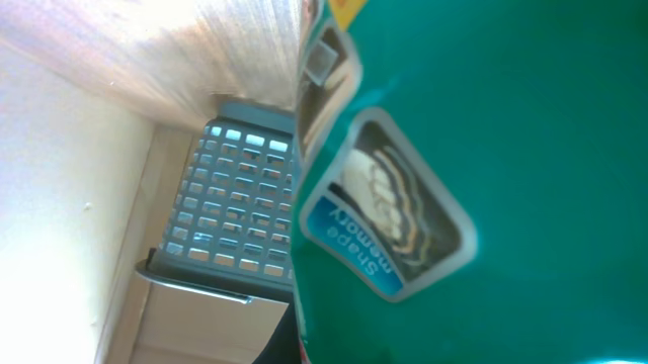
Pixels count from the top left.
Prompt: How far off is the surface at (74, 122) from whoever took this picture?
Response: About 64.4 centimetres.

Prompt: In this picture, how far from the camera is the surface at (279, 309)?
Response: Around 93.6 centimetres.

Prompt: closest to cam between the surface at (169, 211) and the surface at (42, 52)?
Response: The surface at (42, 52) sits closer.

